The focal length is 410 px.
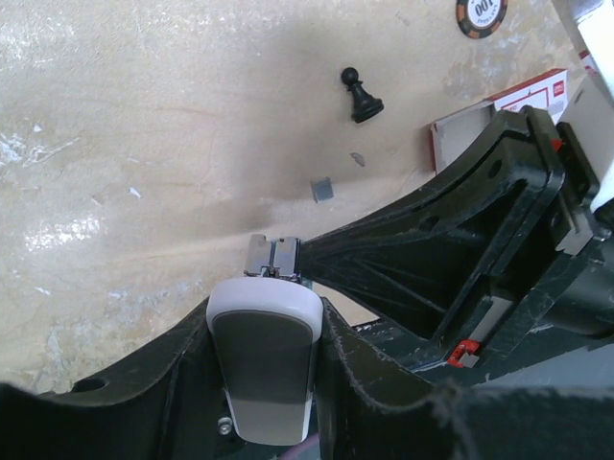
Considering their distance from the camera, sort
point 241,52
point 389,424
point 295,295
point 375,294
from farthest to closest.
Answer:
point 241,52
point 375,294
point 295,295
point 389,424

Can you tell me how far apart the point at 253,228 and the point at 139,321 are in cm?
9.9

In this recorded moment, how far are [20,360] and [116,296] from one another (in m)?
0.072

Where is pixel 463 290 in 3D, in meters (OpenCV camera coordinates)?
(0.065, 0.025, 0.172)

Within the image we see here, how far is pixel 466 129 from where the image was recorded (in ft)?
1.006

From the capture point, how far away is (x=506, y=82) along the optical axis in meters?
0.307

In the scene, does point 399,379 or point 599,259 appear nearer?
point 399,379

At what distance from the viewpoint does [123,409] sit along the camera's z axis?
0.053 meters

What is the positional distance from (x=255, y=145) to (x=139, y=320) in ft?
0.458

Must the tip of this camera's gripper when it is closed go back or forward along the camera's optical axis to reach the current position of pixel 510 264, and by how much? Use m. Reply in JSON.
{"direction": "forward", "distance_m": 0.018}

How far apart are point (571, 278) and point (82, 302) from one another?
25.7 cm

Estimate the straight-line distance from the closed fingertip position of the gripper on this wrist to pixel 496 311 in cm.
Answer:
9.0

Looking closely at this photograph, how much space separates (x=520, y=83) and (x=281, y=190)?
19.8 centimetres

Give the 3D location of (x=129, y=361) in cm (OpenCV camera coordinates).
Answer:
(-3.7, 2.7, 8.4)

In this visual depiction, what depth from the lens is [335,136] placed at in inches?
10.75

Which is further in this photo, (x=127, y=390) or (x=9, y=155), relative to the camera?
(x=9, y=155)

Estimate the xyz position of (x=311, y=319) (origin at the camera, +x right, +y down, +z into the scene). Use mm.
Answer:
(1, 21, 97)

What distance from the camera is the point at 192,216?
10.14 inches

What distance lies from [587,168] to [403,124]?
0.158 m

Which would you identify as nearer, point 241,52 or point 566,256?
point 566,256

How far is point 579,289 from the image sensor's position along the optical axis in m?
0.158

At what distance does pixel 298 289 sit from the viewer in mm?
98

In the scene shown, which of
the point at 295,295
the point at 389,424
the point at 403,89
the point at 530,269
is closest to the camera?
the point at 389,424

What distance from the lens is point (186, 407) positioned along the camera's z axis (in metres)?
0.085

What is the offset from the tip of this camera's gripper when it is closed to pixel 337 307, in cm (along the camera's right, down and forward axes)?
(3.7, 3.6, 18.1)

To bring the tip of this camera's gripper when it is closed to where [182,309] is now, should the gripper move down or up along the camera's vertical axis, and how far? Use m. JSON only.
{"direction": "down", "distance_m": 0.029}

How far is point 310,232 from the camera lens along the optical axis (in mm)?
294
